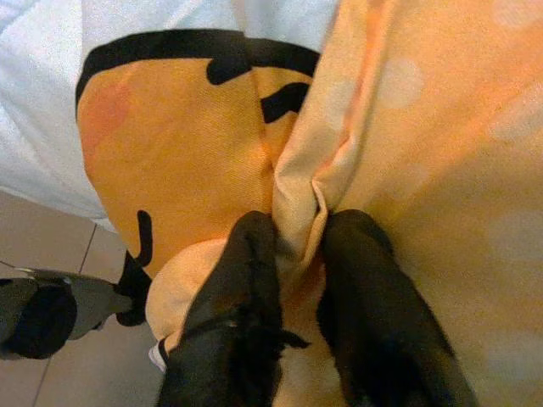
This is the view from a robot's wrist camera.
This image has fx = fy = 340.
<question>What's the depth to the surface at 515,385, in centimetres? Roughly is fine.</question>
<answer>9 centimetres.</answer>
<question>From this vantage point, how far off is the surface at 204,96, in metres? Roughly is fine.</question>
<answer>I'd say 0.09 metres.</answer>
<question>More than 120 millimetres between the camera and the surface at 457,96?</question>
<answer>no</answer>
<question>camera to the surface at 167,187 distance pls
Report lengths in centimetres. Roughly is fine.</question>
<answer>Roughly 11 centimetres.</answer>
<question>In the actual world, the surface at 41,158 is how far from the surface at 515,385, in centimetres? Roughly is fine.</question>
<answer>Around 21 centimetres, point to point.</answer>
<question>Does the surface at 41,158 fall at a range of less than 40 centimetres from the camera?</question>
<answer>yes</answer>
